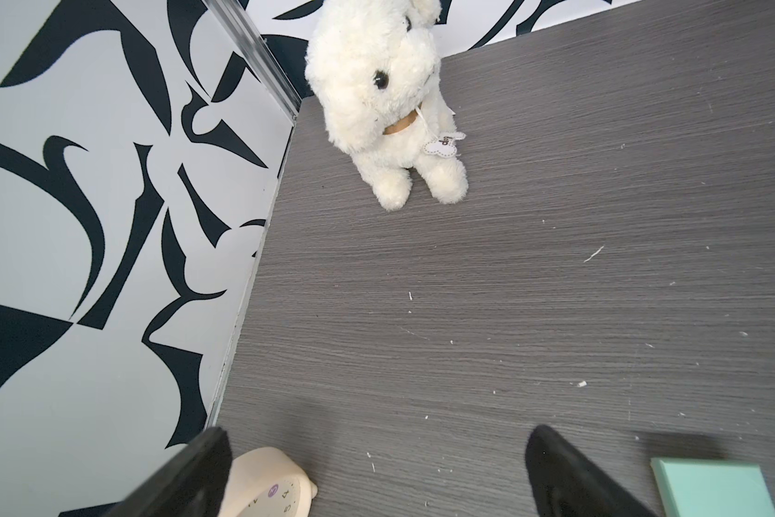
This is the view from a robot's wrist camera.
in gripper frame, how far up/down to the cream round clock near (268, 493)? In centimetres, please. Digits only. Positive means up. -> -18.5
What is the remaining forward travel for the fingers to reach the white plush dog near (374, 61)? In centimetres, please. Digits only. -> 23.1
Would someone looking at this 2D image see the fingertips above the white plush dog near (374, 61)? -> No.
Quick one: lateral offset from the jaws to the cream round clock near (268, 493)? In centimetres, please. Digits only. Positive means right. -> -8.6
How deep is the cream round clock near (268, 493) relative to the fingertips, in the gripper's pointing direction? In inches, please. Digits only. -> 3.6
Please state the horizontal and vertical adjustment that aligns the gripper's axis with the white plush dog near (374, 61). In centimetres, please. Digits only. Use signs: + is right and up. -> [0.2, 11.4]
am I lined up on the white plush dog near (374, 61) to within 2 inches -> No.
